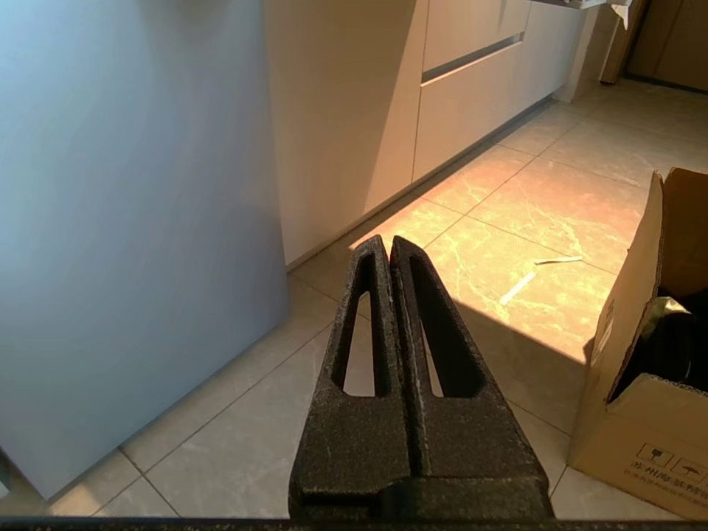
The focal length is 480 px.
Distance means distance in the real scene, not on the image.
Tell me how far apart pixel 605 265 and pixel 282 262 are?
946 mm

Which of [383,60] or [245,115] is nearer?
[245,115]

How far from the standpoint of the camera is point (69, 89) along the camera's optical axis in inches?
22.70

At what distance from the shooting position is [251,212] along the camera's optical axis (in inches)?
35.83

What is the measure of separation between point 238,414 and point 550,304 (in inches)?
32.61

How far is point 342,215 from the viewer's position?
129.7 centimetres

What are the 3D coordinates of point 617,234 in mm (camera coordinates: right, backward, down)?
(827, -1498, -96)

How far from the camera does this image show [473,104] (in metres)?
1.612

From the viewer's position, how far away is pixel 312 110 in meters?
1.038

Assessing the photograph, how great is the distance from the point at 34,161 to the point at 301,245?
690mm

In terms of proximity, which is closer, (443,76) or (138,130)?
(138,130)

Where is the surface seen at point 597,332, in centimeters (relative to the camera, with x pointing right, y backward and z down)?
(58.5, -115.0, 16.3)

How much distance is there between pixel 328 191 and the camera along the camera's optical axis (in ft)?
3.951

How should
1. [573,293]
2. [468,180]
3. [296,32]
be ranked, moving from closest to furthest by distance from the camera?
1. [296,32]
2. [573,293]
3. [468,180]

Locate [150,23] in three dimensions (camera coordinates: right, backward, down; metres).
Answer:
(-0.268, -0.621, -0.319)

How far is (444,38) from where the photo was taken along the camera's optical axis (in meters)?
1.322

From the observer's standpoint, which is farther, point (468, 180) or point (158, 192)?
point (468, 180)

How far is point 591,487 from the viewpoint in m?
0.879

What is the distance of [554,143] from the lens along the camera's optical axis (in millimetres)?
1973

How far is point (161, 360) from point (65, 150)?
42.8cm

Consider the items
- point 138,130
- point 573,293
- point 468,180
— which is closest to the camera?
point 138,130

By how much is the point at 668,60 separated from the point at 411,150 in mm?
1876

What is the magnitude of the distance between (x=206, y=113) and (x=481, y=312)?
0.824 metres
